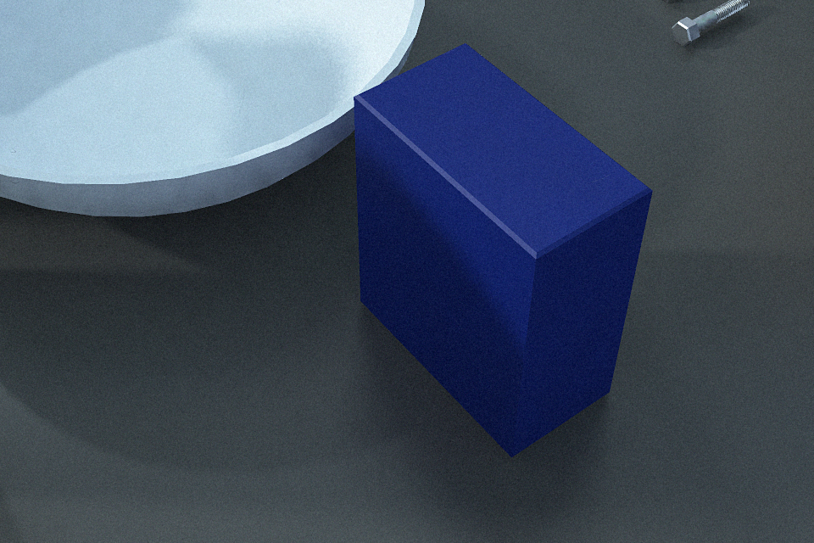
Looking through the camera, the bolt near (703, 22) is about forty-one centimetres away.
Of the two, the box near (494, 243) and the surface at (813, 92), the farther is the surface at (813, 92).
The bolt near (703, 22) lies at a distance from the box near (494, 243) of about nineteen centimetres.
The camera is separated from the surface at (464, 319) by twenty-nine centimetres.
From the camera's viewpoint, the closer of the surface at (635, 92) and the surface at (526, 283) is the surface at (526, 283).
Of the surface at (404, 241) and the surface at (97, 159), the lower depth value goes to the surface at (404, 241).
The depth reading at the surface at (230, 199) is thirty-three centimetres.
